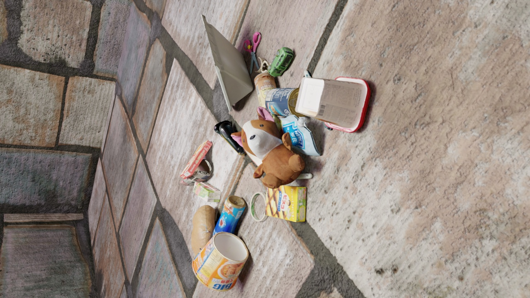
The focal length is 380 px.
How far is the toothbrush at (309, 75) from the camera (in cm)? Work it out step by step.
Edge pixels: (305, 69), (329, 130)
True span parallel to the image plane ~ 15.9 cm
Apparent span = sqrt((329 - 305)**2 + (130 - 69)**2) = 66 px
Depth = focal length * true span / apparent span = 380 * 15.9 / 66 = 91.5 cm
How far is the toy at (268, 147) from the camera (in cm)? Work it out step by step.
Edge pixels: (257, 107), (296, 178)
True span parallel to the image plane ~ 19.9 cm
Apparent span = sqrt((296 - 257)**2 + (178 - 107)**2) = 81 px
Depth = focal length * true span / apparent span = 380 * 19.9 / 81 = 93.4 cm
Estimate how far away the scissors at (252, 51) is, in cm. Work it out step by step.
Edge pixels: (254, 32), (250, 74)
True span parallel to the image plane ~ 13.2 cm
Apparent span = sqrt((254 - 250)**2 + (74 - 32)**2) = 42 px
Depth = focal length * true span / apparent span = 380 * 13.2 / 42 = 119.4 cm
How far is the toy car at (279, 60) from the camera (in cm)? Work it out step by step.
Edge pixels: (288, 47), (274, 77)
True span parallel to the image plane ~ 9.1 cm
Apparent span = sqrt((288 - 274)**2 + (77 - 47)**2) = 33 px
Depth = focal length * true span / apparent span = 380 * 9.1 / 33 = 104.8 cm
